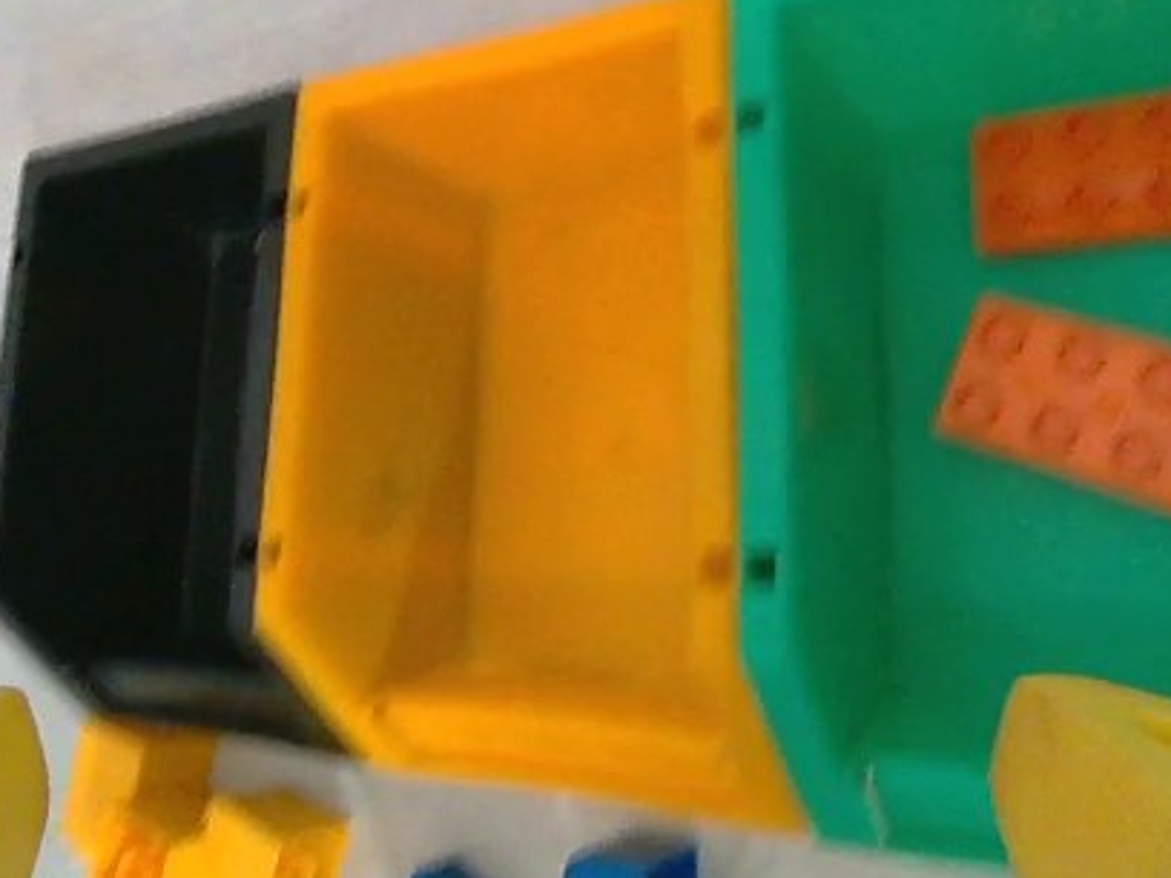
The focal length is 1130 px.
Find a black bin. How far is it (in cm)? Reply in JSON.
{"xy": [121, 454], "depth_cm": 37.7}
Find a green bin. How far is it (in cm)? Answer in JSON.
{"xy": [810, 486], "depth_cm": 21.7}
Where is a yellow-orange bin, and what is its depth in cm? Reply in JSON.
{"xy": [480, 454], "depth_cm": 33.6}
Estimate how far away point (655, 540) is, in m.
0.30
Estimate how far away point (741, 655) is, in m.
0.21
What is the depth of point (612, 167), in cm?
32.0
